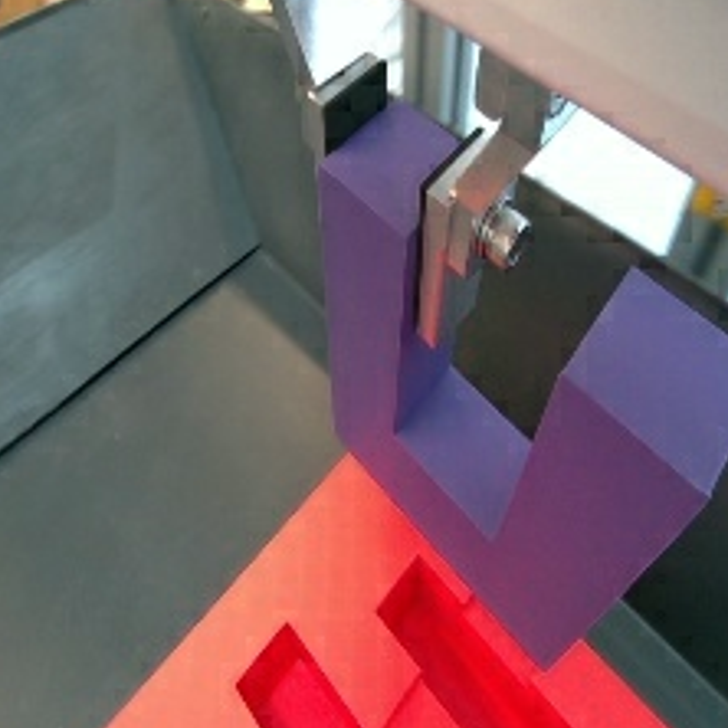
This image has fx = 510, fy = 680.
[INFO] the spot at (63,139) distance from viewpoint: 16.4 inches.
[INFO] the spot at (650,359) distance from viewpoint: 4.1 inches.
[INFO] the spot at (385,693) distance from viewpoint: 9.6 inches.
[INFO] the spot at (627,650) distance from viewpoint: 11.7 inches.
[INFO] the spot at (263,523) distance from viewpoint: 13.7 inches.
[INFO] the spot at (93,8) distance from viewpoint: 17.0 inches.
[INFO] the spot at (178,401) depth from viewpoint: 15.9 inches.
